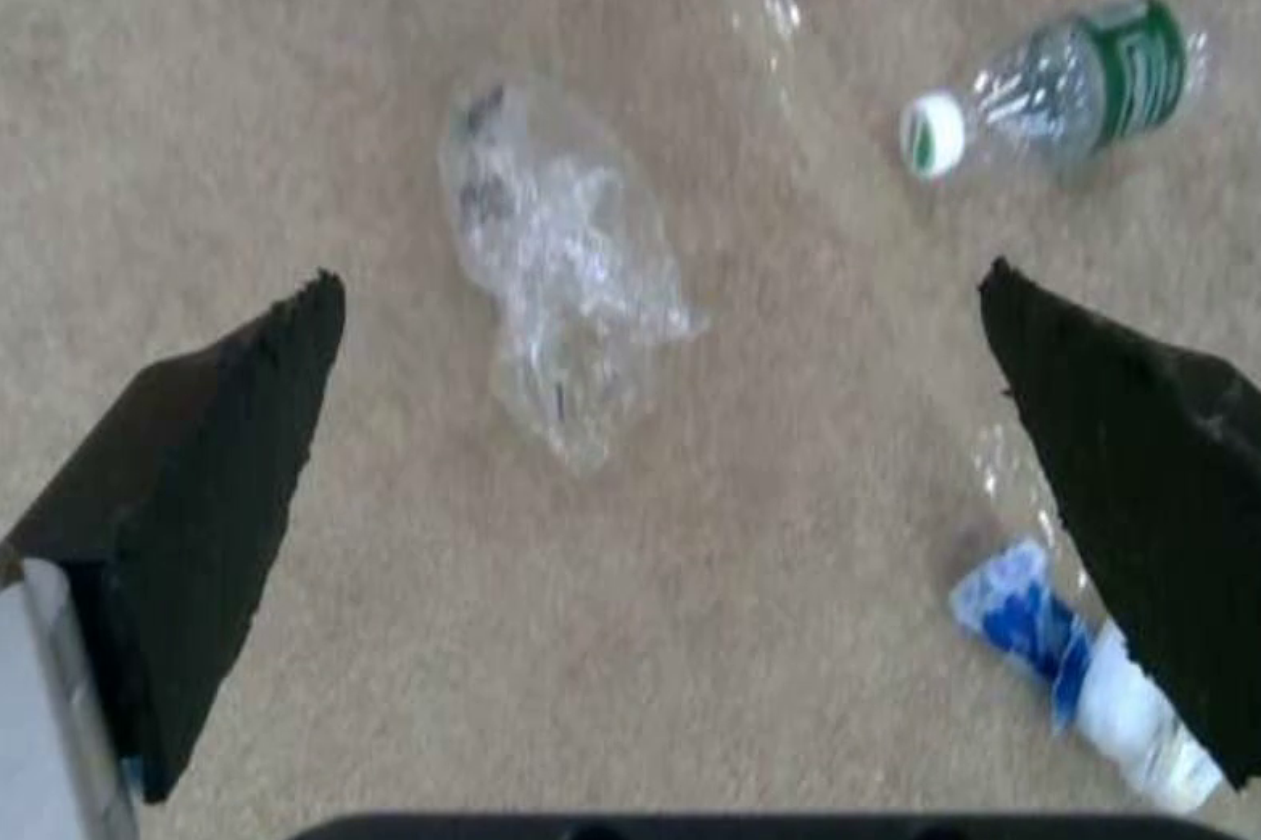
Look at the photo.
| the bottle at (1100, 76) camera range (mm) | 397 |
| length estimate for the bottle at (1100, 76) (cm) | 16.0 |
